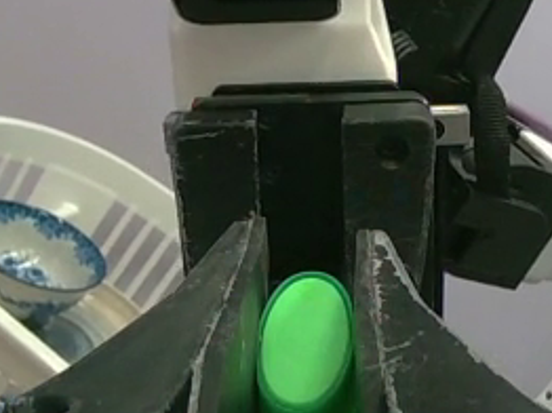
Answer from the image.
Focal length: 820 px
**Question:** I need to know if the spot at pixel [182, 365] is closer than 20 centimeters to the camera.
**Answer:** Yes.

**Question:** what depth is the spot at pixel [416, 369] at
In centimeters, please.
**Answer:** From the lens, the spot at pixel [416, 369] is about 8.6 centimeters away.

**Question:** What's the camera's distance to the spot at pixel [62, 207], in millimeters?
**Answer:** The depth of the spot at pixel [62, 207] is 770 millimeters.

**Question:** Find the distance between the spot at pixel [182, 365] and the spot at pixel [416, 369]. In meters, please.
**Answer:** The segment joining the spot at pixel [182, 365] and the spot at pixel [416, 369] has a length of 0.024 meters.

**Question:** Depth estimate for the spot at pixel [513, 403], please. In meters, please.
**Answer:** The estimated depth of the spot at pixel [513, 403] from the camera is 0.076 meters.

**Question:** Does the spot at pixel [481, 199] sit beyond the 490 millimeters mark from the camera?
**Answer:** No.

